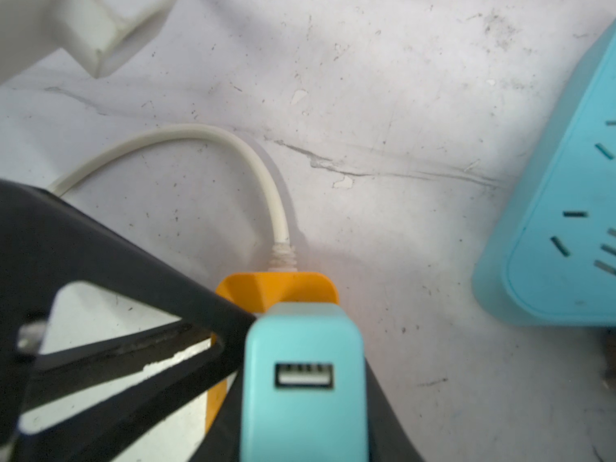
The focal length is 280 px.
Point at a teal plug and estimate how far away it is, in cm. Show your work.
Pixel: (302, 354)
Endpoints: (243, 382), (365, 382)
Size in the image = 365 − 243 = 122 px
Real size ≈ 2.5 cm
Depth = focal length × real size / size in the image = 280 × 2.5 / 122 = 5.7 cm
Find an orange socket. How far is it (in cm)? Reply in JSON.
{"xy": [274, 287], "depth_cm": 10.6}
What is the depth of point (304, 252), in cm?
13.8
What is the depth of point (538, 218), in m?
0.105
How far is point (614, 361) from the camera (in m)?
0.114
